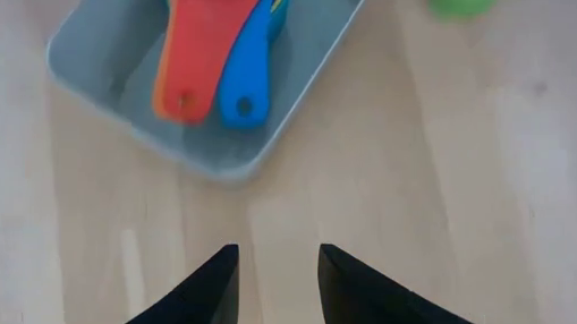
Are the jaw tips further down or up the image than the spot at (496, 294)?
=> Up.
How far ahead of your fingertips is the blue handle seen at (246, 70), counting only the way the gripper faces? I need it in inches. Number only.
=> 5.2
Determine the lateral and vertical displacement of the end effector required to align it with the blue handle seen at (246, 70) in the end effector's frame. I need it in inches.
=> 0.4 to the left / 2.0 up
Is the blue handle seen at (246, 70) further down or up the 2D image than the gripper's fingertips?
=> Up.
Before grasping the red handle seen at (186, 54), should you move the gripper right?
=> No.
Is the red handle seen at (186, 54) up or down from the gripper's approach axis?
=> up
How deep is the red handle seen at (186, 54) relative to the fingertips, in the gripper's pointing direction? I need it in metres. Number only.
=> 0.134
